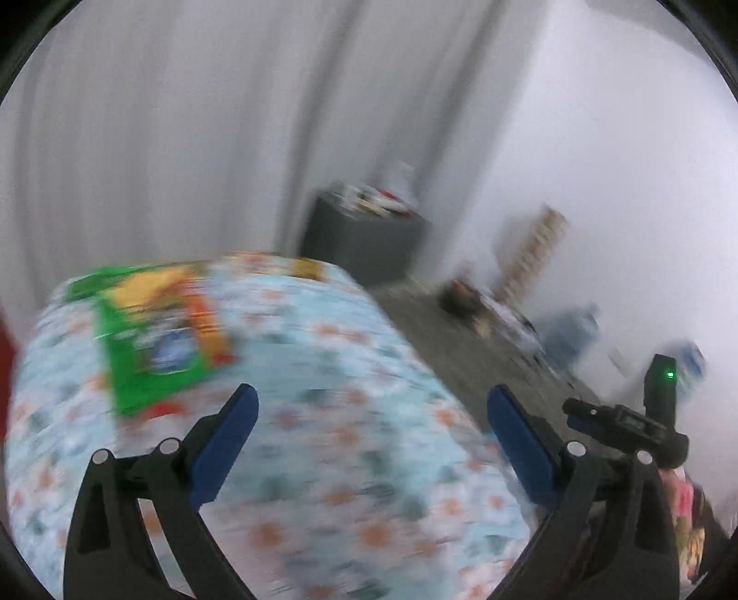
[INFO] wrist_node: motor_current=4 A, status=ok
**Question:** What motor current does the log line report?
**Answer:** The log line reports a motor current of 4 A.

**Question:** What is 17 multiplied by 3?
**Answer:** 17 multiplied by 3 is 51.

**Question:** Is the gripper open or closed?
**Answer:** The gripper is open.

**Question:** Is the grey cabinet located at x=364, y=239 farther from the camera than the point at x=248, y=200?
**Answer:** Yes

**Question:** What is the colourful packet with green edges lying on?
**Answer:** A floral-patterned sheet

**Question:** Is the point at x=571, y=135 further back in the scene than the point at x=185, y=207?
**Answer:** Yes

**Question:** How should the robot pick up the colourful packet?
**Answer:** Pinch it gently by an edge

